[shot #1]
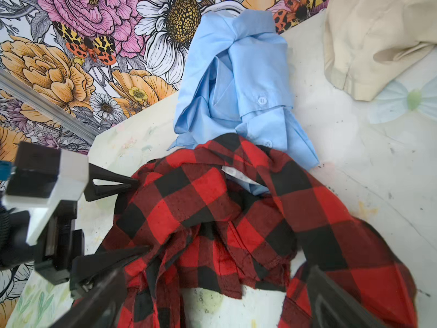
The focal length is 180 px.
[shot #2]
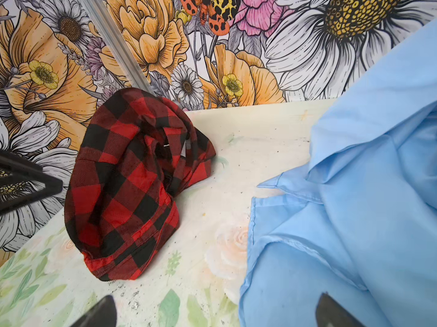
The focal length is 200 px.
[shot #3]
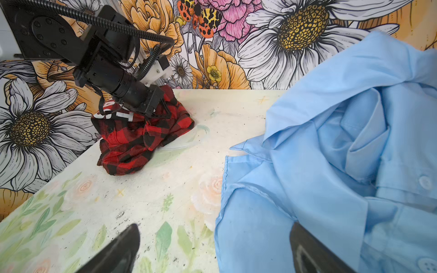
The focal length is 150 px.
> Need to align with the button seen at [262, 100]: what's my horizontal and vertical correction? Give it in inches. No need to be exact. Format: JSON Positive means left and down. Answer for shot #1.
{"left_in": -3, "down_in": -2}
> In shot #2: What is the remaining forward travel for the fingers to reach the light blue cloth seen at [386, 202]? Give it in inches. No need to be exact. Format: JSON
{"value_in": 3}
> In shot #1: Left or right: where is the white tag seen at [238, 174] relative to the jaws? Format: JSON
{"value": "right"}
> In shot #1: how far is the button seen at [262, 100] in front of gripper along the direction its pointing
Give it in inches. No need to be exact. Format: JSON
{"value_in": 9}
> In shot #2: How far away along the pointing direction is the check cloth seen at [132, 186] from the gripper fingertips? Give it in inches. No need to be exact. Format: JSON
{"value_in": 10}
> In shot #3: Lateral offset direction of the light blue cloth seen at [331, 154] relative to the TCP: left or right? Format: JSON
{"value": "right"}
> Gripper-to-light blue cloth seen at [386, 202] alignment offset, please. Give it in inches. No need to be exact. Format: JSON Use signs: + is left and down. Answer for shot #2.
{"left_in": -5, "down_in": 0}
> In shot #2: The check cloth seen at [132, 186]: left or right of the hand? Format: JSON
{"value": "left"}
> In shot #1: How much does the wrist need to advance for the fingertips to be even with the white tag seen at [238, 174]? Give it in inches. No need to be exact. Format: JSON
{"value_in": 6}
